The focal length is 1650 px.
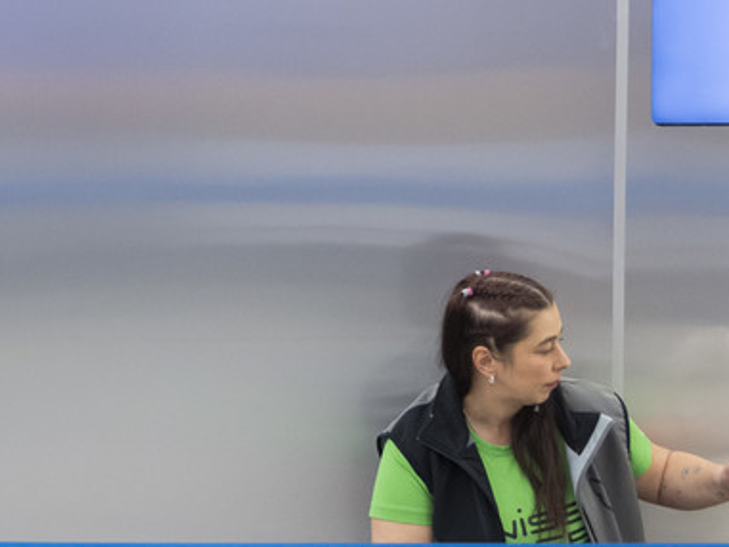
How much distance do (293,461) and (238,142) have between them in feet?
2.34

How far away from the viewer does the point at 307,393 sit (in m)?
3.63

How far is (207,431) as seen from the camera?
3613 millimetres

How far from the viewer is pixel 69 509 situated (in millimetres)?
3583

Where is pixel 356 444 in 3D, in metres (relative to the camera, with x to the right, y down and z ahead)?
(-0.02, 0.38, 3.65)

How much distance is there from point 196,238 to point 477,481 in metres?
0.82

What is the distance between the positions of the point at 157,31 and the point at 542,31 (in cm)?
83

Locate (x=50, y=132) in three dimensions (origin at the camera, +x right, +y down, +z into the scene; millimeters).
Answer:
(-674, -302, 3527)

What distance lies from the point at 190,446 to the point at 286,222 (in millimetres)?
537

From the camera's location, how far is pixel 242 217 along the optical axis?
358 centimetres

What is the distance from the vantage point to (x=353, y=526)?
12.0 feet

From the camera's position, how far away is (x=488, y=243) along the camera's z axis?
11.9 ft

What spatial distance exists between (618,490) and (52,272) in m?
1.29

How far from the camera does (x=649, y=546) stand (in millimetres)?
2943

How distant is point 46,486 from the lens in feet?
11.7

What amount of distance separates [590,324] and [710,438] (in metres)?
0.38

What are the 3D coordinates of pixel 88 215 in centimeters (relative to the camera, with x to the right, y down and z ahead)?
(-60, -13, 354)

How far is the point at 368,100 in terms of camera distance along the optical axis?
3590 millimetres
